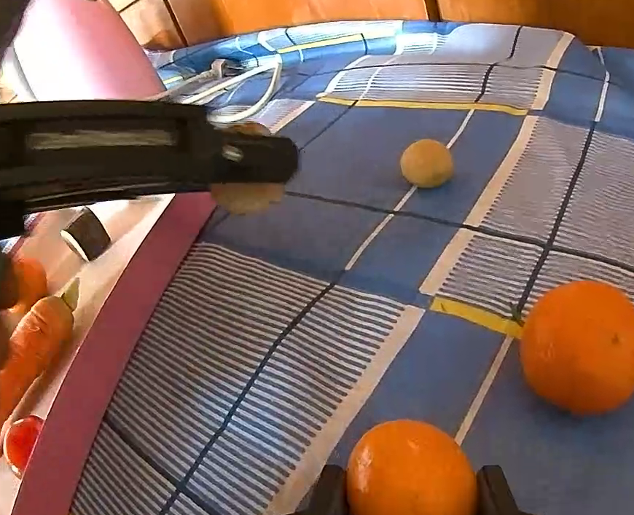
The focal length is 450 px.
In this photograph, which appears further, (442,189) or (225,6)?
(225,6)

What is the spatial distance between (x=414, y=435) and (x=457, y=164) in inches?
6.62

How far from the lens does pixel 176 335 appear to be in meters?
0.202

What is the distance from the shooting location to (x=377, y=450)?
0.102m

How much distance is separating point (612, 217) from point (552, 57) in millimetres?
158

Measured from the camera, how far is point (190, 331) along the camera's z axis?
0.661 ft

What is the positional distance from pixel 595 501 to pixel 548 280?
0.290 ft

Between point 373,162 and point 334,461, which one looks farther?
point 373,162

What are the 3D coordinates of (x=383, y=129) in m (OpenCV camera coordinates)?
(0.040, -0.085, 0.284)

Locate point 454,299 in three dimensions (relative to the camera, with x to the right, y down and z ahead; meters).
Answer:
(0.053, 0.015, 0.166)

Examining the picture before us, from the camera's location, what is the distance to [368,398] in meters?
0.146

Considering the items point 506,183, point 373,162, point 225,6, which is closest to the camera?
point 506,183

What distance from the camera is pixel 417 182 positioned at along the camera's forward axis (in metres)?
0.222

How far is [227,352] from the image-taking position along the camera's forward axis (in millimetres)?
184

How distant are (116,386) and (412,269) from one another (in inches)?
5.81

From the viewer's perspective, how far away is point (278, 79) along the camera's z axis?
0.392 m

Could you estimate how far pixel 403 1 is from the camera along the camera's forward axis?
0.398m

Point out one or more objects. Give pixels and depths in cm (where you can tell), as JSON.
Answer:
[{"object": "red fruit", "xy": [20, 441]}, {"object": "small tan round fruit", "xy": [426, 164], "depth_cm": 21.6}, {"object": "orange", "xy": [412, 492], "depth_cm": 9.1}, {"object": "tray", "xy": [79, 375], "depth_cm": 17.5}]
